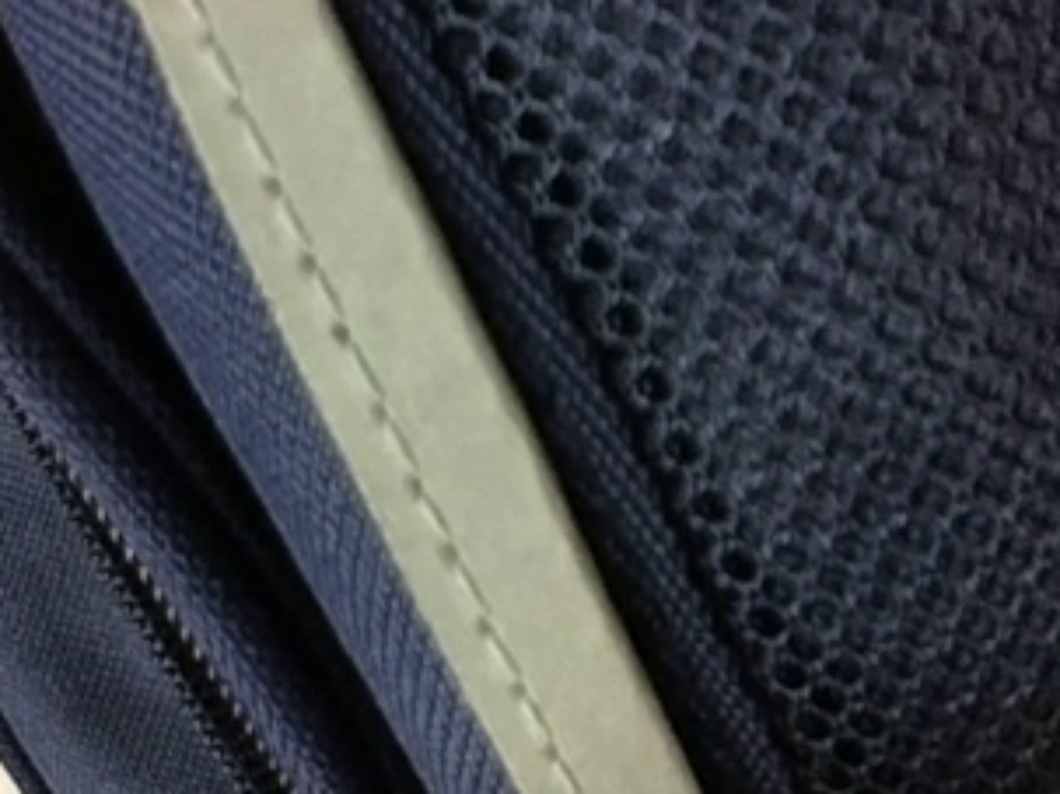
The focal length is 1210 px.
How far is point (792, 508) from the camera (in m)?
0.067
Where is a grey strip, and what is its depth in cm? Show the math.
Location: (358, 334)
Opposite edges: (346, 466), (512, 391)
Size in pixels = sqrt((512 - 346)**2 + (466 - 391)**2) = 182 px
Actual size ~ 1.0 cm
Depth = focal length * actual size / size in pixels = 1210 * 1.0 / 182 = 6.6 cm
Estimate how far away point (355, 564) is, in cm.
7.0
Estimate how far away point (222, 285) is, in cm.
6.8
